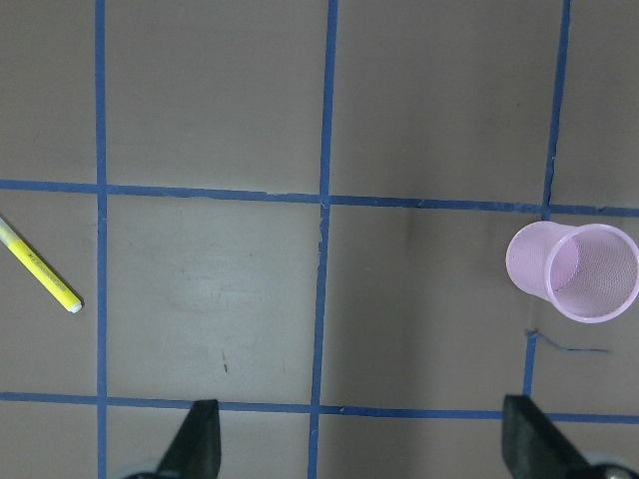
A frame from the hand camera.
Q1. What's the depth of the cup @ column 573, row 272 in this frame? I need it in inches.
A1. 20.1 in.

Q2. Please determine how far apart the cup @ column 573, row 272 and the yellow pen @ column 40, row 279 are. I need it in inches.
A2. 22.9 in.

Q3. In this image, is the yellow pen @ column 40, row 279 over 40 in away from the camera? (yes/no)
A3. No.

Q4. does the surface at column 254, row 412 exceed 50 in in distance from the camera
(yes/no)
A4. No.

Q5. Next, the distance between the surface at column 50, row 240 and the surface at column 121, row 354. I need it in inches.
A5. 5.8 in.

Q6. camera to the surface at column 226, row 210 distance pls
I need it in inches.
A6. 19.8 in.

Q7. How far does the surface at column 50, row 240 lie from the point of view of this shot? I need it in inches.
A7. 19.9 in.

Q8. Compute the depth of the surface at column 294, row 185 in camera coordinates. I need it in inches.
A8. 19.7 in.

